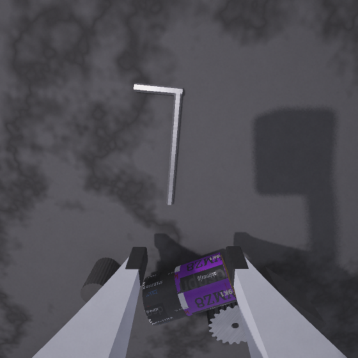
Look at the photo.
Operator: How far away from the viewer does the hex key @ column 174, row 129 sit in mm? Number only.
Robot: 125
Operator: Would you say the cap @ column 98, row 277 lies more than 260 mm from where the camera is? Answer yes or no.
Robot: No.
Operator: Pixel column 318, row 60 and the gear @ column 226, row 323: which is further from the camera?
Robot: gear @ column 226, row 323
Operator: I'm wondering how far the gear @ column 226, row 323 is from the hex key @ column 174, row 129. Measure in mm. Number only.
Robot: 162
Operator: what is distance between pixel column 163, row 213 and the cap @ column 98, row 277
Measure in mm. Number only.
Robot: 63
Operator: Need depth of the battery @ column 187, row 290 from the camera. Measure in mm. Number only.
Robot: 134
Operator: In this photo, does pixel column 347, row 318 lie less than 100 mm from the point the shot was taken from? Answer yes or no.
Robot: No.
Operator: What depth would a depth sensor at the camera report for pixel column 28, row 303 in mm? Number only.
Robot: 174
